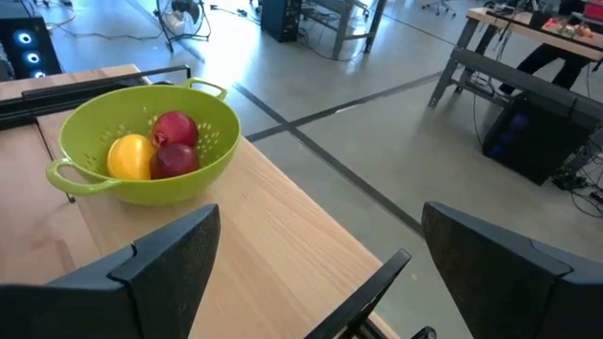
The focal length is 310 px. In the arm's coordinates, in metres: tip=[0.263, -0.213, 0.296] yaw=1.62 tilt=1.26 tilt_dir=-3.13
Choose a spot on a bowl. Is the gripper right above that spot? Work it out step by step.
Bowl: pixel (85, 141)
Going straight down, the gripper lands: below the picture
Error right in the picture ≈ -0.196 m
Error up in the picture ≈ 0.159 m
Picture right, in the arm's axes = (cos(yaw), sin(yaw)) = (cos(1.62), sin(1.62)) = (-0.049, 0.999)
Picture up, in the arm's axes = (-sin(yaw), cos(yaw)) = (-0.999, -0.049)
Move = error right · picture right + error up · picture up = -0.196 · (-0.049, 0.999) + 0.159 · (-0.999, -0.049) = (-0.149, -0.204) m
Goal = tip + move = (0.263, -0.213) + (-0.149, -0.204) = (0.114, -0.417) m
Length of the move = √((-0.149)² + (-0.204)²) = 0.253 m
Lined up (within 0.02 m)? 0.253 ≥ 0.02, so no
